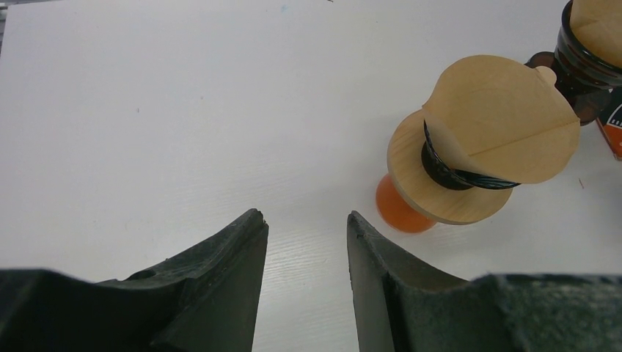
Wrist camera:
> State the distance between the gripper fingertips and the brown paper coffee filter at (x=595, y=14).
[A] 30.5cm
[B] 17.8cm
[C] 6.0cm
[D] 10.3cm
A
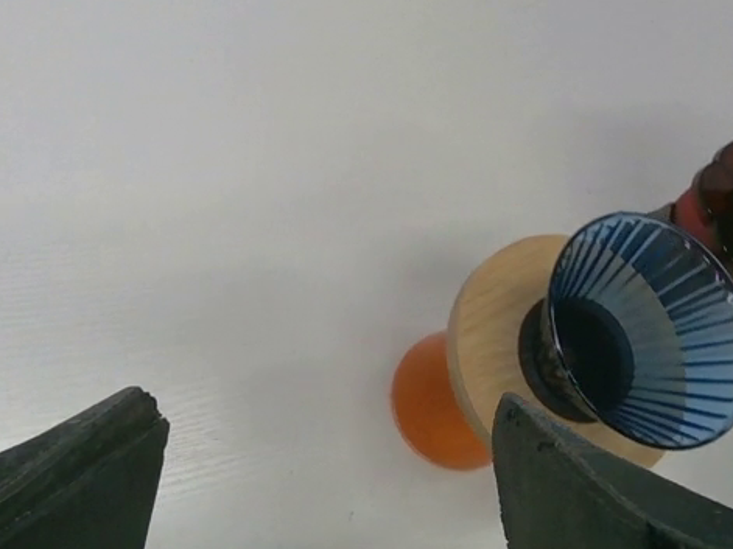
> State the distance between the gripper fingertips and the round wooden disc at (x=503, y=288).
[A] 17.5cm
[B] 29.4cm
A
